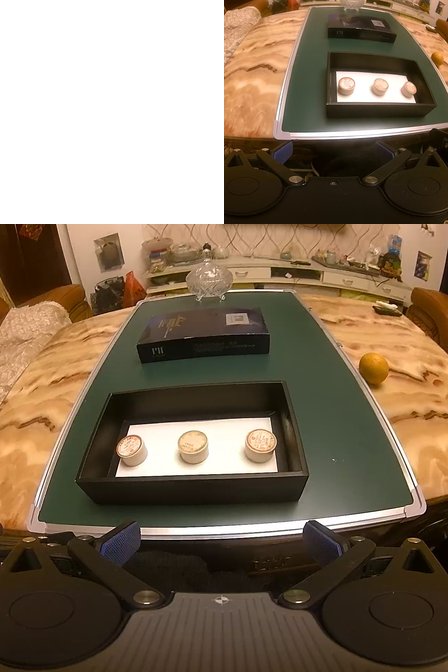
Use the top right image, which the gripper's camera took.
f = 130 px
Prompt: What's the z-distance of the open black box at (380, 110) from the camera?
Response: 10.1in

Prompt: Between the open black box at (380, 110) and the green mat at (309, 72), what's the distance?
Response: 8.5in

Prompt: Tell me the distance from the viewpoint to the green mat at (309, 72).
Response: 13.6in

Prompt: is the marble table at (243, 72) behind the surface at (414, 177) depth-wise
True or false?
Response: True

Prompt: How far is the surface at (260, 95) from me, looking through this camera?
Response: 12.5in

Prompt: hey which is further back, the surface at (243, 66) or the surface at (358, 85)
Response: The surface at (243, 66)

Prompt: How much more depth does the surface at (274, 9) have than the surface at (440, 83)?
Response: 40.4in

Prompt: What distance is the surface at (332, 40) from the camera at?
Response: 16.7in

